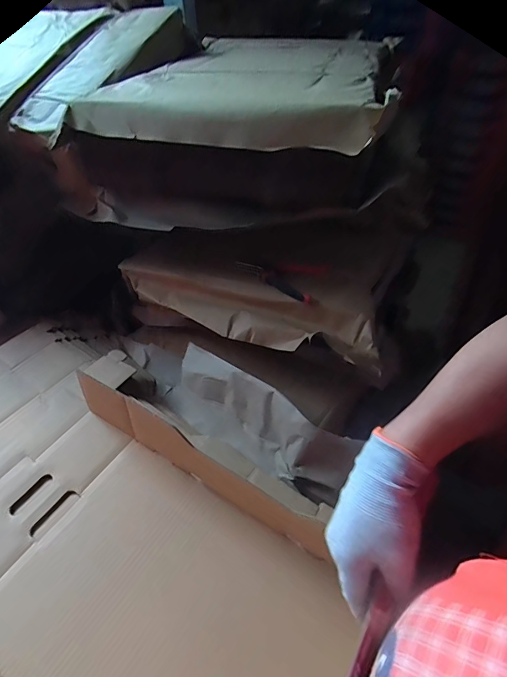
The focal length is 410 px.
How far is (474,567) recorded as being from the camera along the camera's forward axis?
24.6 cm

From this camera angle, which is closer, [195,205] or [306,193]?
[306,193]

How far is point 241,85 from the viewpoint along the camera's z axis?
2.266ft

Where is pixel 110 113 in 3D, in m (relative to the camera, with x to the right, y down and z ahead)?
(-0.228, -0.359, 0.652)

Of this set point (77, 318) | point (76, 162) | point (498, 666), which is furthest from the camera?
point (77, 318)

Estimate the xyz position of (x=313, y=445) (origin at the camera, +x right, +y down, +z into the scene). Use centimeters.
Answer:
(8.5, 15.2, 58.0)

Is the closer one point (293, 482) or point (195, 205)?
point (293, 482)

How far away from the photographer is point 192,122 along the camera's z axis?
62.3 centimetres

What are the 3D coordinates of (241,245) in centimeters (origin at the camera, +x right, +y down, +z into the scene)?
(-2.4, -18.8, 82.1)

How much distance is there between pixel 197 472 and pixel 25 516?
0.232m

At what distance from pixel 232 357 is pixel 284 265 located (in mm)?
211

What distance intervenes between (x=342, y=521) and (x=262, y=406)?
0.321 metres

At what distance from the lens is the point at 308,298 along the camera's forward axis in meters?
0.703

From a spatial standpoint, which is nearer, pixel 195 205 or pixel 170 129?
pixel 170 129

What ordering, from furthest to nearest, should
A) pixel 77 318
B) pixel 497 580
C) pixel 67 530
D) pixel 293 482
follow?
pixel 77 318, pixel 293 482, pixel 67 530, pixel 497 580

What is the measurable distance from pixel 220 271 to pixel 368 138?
1.183 feet

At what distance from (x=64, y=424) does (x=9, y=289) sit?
0.465m

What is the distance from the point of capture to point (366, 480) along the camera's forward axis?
0.328 m

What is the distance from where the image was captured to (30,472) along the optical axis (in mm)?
583

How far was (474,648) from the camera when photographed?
19.0cm

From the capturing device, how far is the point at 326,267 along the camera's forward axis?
31.95 inches

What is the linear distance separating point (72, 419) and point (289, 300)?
1.333 feet

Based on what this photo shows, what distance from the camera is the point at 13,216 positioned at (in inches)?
36.62
